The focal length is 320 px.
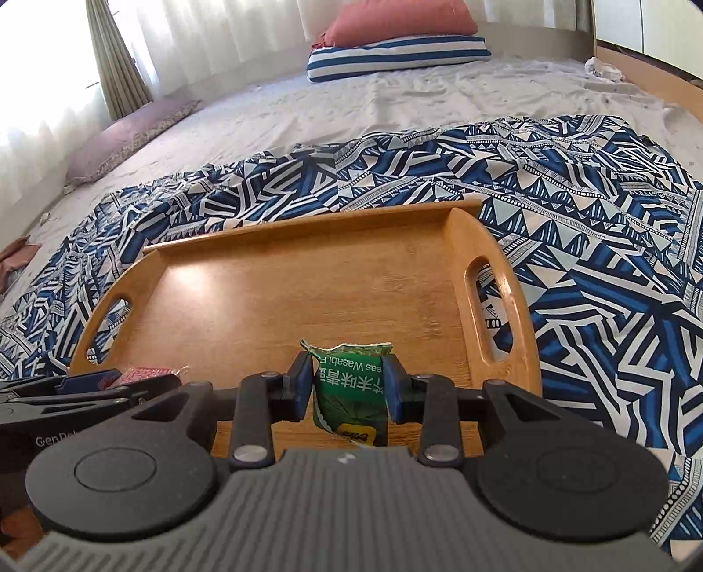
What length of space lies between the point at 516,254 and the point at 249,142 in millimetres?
593

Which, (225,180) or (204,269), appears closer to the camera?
(204,269)

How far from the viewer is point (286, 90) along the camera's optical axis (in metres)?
1.033

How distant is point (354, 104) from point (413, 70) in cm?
40.2

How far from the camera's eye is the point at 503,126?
0.438m

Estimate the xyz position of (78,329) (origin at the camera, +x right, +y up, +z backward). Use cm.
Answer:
(-33.1, -6.0, -29.8)

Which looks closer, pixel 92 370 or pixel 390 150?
pixel 92 370

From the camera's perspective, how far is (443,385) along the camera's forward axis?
0.087m

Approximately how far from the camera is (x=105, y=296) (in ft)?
0.901

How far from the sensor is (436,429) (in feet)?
0.213

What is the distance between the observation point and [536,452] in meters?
0.051

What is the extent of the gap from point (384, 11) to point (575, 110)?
796 millimetres

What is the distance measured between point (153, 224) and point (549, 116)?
700 mm

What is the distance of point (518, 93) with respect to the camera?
0.597 metres

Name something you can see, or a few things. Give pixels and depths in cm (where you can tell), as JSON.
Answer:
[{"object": "striped pillow", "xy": [395, 53], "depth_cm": 90.7}, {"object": "green wasabi-pea packet", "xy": [351, 387], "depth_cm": 13.0}, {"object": "tray", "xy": [307, 291], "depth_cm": 27.0}, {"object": "red bar", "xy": [145, 374]}]

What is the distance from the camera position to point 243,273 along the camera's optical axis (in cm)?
30.4

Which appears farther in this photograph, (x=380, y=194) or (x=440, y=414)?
(x=380, y=194)

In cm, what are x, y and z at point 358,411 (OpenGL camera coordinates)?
(0.4, -5.5, -12.9)
